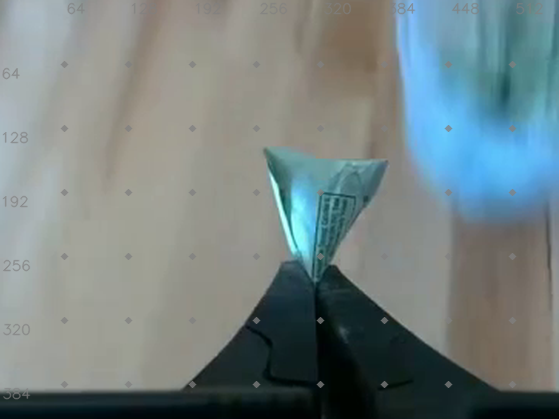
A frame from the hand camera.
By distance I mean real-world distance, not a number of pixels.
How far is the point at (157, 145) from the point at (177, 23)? 3.3 in
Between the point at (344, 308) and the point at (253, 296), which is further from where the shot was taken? the point at (253, 296)
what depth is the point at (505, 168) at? 9.3 in
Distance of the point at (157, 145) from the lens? 10.5 in
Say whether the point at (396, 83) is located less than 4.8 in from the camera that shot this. no
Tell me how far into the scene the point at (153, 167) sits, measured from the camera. 10.3 in
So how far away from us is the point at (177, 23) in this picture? 11.7 in
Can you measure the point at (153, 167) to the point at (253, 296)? 3.5 in
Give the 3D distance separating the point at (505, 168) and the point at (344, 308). 7.2 in
